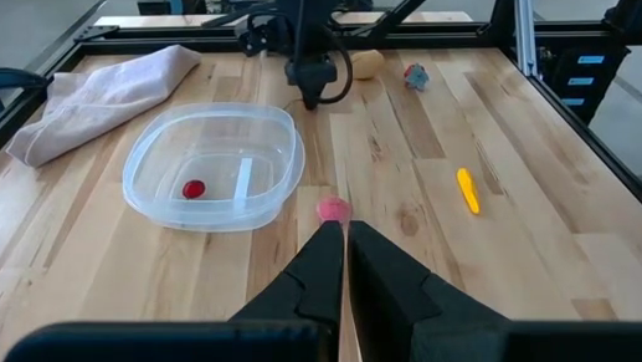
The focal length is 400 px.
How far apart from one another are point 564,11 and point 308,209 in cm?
316.4

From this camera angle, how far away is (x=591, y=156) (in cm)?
48.6

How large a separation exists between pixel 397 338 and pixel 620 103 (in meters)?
2.880

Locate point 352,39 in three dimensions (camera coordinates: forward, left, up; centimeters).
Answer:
(69.1, -5.3, 24.5)

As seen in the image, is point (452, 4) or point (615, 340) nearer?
point (615, 340)

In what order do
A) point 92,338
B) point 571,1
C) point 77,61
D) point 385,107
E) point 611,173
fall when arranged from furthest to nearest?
point 571,1 → point 77,61 → point 385,107 → point 611,173 → point 92,338

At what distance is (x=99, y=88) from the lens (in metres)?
0.559

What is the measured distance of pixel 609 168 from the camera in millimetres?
468

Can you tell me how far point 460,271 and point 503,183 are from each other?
0.467 ft

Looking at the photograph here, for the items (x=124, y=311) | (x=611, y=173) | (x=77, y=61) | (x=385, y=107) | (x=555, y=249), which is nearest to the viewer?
(x=124, y=311)

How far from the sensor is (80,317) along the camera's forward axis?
321 mm

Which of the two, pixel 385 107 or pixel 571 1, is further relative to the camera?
pixel 571 1

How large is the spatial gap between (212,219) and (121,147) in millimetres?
195

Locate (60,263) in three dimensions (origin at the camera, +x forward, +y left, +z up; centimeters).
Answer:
(35.9, 23.6, -7.4)

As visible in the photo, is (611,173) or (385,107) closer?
(611,173)

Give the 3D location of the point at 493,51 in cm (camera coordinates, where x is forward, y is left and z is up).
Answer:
(70.2, -30.3, 22.7)

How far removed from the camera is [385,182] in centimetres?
44.6

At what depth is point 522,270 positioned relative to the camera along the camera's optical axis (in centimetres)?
36.1

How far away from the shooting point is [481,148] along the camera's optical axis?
1.624ft

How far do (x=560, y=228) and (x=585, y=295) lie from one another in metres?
0.076

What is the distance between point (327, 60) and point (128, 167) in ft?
0.863

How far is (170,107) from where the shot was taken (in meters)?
0.555

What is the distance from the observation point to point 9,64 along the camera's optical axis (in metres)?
2.594
